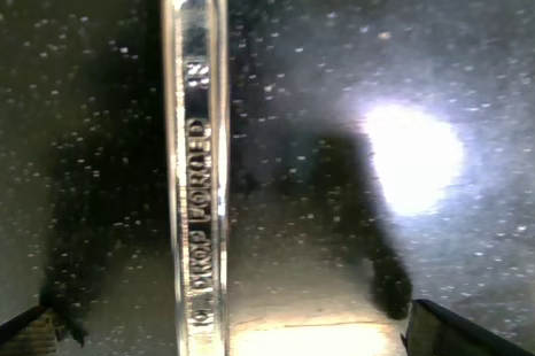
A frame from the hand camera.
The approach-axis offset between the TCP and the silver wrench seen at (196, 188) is 5 millimetres.
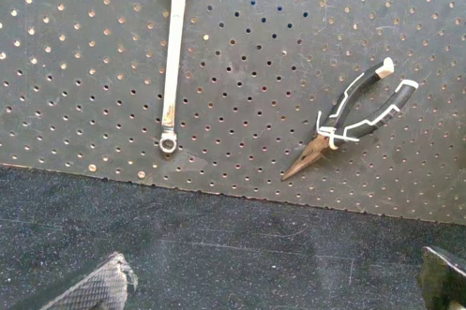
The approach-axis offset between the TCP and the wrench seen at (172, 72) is 222 millimetres.
